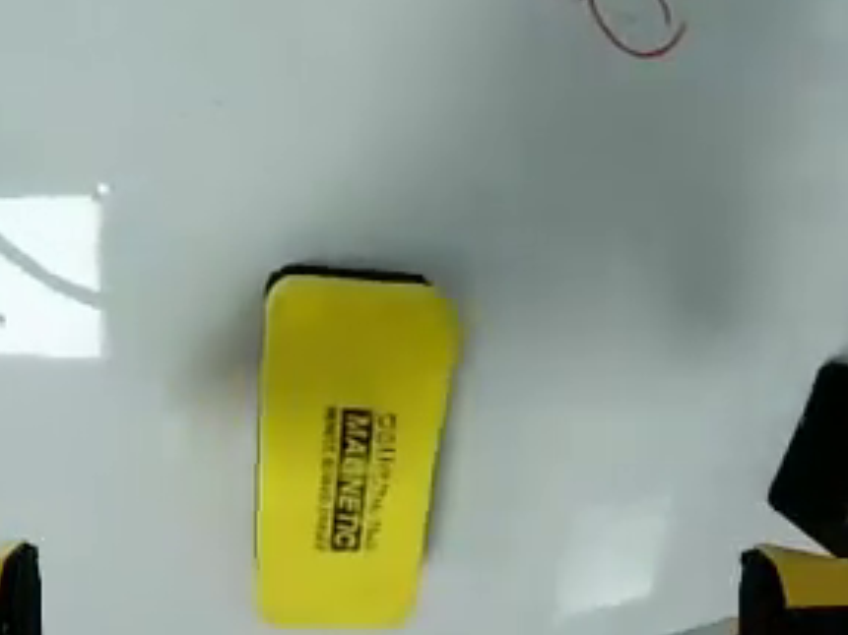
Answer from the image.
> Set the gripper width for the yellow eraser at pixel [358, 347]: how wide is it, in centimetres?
4.7 centimetres
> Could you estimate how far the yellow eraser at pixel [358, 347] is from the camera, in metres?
0.155 metres
